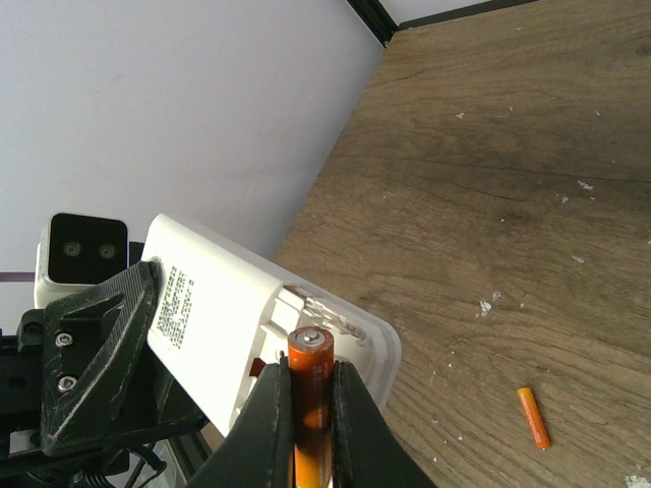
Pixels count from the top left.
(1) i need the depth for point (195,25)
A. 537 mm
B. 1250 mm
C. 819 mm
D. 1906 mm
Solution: A.
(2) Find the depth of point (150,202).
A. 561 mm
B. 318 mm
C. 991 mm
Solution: A.
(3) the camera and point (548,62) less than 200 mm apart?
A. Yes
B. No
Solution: B.
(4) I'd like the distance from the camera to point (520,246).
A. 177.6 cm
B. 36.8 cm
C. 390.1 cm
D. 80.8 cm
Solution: B.
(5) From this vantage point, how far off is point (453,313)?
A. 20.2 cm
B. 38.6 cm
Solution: B.
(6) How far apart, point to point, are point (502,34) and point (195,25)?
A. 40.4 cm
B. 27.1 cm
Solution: A.
